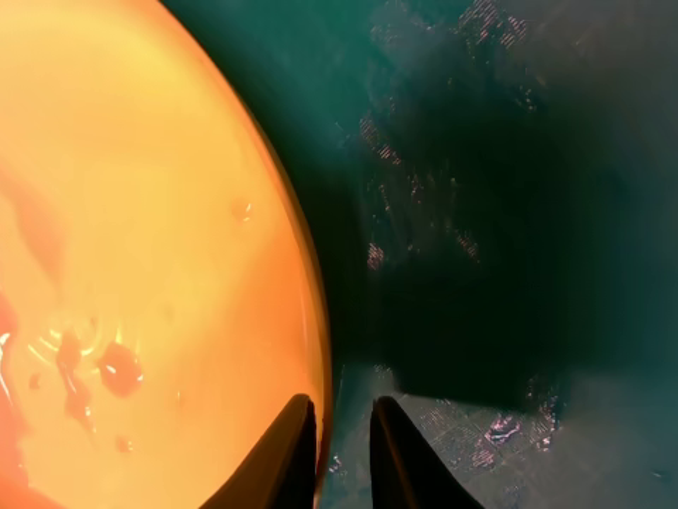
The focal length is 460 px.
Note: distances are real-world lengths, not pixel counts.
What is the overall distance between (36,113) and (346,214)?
8.6 cm

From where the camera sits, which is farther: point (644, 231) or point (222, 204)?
point (222, 204)

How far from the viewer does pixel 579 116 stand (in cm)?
8.4

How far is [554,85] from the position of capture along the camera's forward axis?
84 mm

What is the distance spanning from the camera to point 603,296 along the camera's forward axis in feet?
0.292

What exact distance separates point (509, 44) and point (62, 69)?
10.4cm

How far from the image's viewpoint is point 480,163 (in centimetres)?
9.1

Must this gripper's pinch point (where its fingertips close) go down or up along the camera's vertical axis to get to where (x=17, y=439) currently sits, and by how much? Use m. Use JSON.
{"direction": "down", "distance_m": 0.028}

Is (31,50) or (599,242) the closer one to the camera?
(599,242)

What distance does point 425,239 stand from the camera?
9.8cm

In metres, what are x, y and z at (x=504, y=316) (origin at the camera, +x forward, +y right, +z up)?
(0.096, 0.035, -0.013)

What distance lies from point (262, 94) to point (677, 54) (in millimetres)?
79

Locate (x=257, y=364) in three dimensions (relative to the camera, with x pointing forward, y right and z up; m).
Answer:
(0.114, -0.020, -0.027)

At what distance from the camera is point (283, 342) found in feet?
0.364

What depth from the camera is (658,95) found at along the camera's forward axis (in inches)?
3.12

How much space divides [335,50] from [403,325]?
0.201ft

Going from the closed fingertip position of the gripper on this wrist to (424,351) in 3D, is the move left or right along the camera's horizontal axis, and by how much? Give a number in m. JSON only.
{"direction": "right", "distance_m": 0.019}

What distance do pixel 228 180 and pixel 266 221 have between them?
0.51 inches

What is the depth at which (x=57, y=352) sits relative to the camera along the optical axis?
0.445 feet

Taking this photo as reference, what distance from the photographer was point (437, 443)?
0.352 ft

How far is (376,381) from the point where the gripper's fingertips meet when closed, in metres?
0.017

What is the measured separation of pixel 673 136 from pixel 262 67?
8.1 centimetres

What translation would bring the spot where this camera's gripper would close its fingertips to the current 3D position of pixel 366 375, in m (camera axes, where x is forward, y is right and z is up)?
(0.015, 0.006, 0.006)

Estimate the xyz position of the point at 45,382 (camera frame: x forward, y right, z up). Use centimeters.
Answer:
(14.1, -9.0, -3.9)
